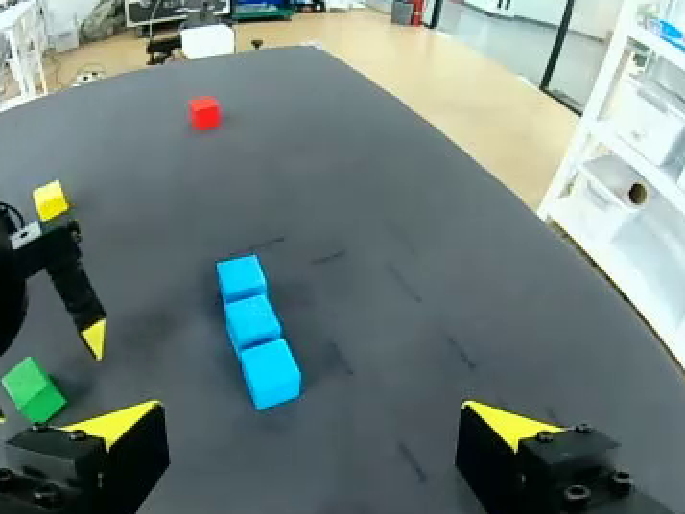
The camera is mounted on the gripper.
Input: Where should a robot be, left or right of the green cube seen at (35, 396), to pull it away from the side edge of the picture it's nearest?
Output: right
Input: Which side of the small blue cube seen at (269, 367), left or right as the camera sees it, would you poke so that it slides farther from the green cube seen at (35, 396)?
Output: left
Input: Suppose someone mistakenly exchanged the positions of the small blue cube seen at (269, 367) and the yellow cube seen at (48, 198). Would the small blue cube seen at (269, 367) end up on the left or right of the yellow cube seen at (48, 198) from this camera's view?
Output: left
